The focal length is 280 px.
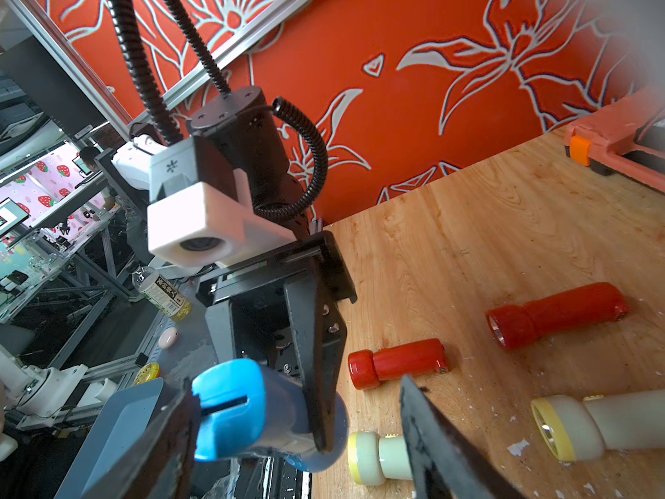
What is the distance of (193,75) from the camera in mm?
545

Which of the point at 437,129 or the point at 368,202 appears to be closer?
the point at 437,129

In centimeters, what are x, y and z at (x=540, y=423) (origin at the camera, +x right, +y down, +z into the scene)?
(20.0, 15.8, 30.5)

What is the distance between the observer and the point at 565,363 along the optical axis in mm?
339

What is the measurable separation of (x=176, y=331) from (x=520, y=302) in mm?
732

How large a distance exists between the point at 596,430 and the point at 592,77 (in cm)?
62.5

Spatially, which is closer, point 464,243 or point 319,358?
point 319,358

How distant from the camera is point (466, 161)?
0.690 m

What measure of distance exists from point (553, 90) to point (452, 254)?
0.399 metres

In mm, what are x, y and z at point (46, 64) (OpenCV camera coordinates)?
(-701, -424, 588)

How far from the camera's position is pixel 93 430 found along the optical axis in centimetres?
54.4

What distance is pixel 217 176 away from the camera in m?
0.120

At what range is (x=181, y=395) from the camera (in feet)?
0.268

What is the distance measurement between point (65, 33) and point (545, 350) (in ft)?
3.147

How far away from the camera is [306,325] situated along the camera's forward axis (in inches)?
5.89

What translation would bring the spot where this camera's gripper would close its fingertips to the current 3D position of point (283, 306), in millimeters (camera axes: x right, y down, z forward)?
(-21, -14, 84)

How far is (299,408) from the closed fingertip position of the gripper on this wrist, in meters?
0.037

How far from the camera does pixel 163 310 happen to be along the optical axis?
2.348ft

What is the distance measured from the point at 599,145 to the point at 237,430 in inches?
23.11

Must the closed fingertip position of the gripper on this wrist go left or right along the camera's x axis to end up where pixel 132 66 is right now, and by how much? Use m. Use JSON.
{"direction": "left", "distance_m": 0.078}

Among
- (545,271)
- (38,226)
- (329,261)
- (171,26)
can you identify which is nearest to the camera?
(329,261)

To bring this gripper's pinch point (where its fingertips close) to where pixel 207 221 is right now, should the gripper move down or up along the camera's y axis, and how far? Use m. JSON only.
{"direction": "up", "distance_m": 0.059}

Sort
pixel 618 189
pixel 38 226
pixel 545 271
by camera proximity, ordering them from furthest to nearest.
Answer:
pixel 38 226, pixel 618 189, pixel 545 271

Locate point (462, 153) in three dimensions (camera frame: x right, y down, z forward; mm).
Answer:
(291, -207, 679)

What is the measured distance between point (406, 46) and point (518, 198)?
0.335 meters

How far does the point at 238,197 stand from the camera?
13.4 cm
